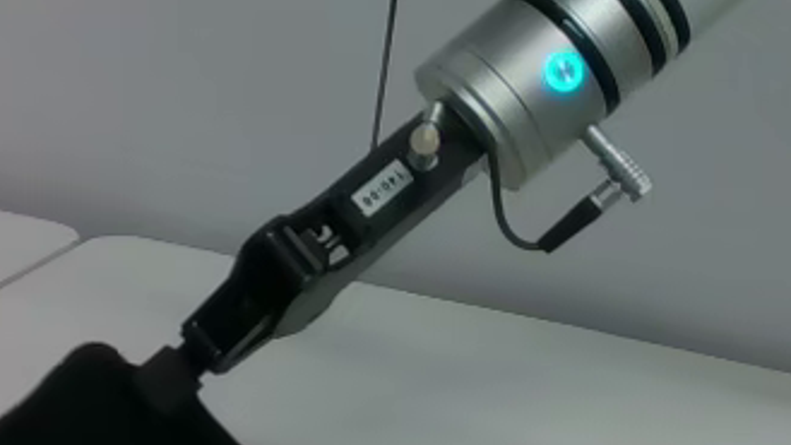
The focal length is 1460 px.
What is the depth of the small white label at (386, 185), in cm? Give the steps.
Real size ≈ 2.2 cm
Edges: (358, 209), (406, 169)
Size in pixels = √((406 - 358)² + (209 - 169)²) = 62 px
Depth = focal length × real size / size in pixels = 1460 × 2.2 / 62 = 51.8 cm
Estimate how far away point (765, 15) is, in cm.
82.2
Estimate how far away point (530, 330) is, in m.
0.848
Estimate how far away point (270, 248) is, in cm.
51.2
